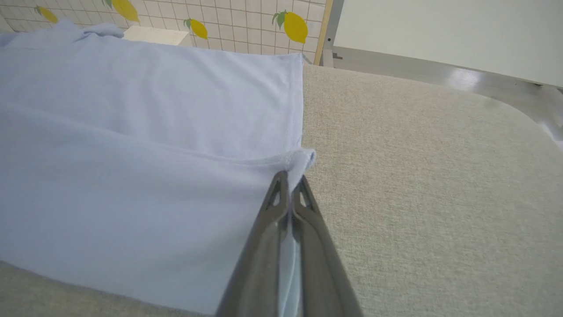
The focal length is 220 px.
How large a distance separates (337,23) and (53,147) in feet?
3.09

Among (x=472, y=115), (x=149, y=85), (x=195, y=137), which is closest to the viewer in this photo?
(x=195, y=137)

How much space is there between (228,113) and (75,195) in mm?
137

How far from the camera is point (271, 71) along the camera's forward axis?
273mm

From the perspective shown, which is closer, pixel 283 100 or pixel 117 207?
pixel 117 207

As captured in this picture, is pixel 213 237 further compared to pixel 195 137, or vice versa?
pixel 195 137

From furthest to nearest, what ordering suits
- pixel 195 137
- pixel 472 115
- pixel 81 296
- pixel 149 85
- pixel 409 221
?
pixel 472 115, pixel 149 85, pixel 195 137, pixel 409 221, pixel 81 296

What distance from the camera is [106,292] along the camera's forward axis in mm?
125

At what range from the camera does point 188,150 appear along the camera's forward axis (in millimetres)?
176

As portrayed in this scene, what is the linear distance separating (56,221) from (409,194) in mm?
266

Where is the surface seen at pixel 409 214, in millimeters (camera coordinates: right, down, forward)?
(102, 46, 172)

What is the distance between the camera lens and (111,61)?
0.26m

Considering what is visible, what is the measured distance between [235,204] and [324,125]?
0.407 feet

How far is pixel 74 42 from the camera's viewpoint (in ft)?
0.90

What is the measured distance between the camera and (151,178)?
15.9cm

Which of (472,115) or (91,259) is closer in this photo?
(91,259)

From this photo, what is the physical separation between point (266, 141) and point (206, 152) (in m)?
0.05

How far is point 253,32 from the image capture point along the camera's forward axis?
0.74 meters

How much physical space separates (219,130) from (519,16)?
115.6 cm

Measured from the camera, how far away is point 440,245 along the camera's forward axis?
0.16 m

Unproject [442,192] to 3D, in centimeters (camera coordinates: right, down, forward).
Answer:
(14.1, 3.1, 18.9)

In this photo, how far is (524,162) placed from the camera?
231mm

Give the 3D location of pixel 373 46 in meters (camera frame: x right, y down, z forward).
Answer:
(0.380, -0.457, 0.893)
